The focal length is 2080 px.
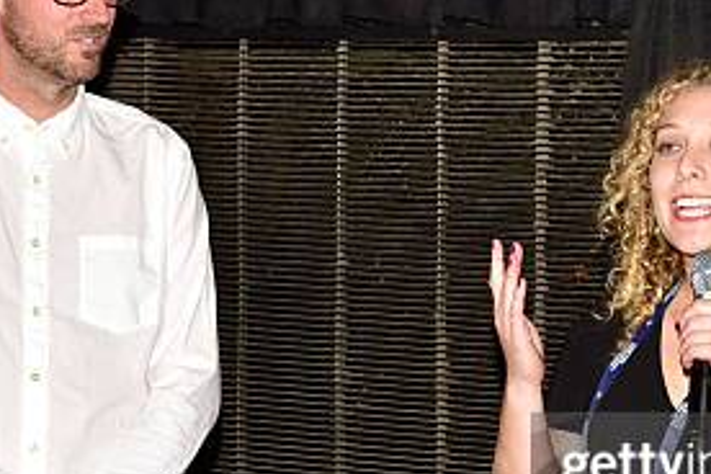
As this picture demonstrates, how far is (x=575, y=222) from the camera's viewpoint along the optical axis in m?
4.40

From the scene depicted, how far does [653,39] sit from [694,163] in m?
1.21

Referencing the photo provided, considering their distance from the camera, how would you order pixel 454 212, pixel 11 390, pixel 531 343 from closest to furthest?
pixel 531 343, pixel 11 390, pixel 454 212

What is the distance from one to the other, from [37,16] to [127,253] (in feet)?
1.47

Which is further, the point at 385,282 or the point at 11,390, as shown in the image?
the point at 385,282

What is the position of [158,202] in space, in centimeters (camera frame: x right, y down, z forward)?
(-36, -6, 379)

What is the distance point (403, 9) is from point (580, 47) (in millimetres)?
418

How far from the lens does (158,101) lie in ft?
16.1

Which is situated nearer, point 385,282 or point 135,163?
point 135,163

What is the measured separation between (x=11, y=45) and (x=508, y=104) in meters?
1.20

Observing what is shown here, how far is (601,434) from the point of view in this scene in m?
3.10

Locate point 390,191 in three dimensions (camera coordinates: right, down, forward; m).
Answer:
(0.08, -0.10, 4.60)

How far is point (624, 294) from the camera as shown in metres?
3.25

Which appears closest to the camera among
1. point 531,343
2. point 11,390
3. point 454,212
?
point 531,343

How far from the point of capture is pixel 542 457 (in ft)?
10.3

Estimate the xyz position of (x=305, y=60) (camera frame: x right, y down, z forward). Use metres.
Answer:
(-0.11, -0.40, 4.68)

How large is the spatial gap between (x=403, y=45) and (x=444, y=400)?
784 mm

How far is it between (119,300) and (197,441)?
288 millimetres

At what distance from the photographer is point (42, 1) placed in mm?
3640

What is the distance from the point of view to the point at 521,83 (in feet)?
14.5

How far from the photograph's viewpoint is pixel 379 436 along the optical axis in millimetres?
4639

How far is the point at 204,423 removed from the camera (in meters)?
3.71

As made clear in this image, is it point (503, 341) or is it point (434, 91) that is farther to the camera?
point (434, 91)
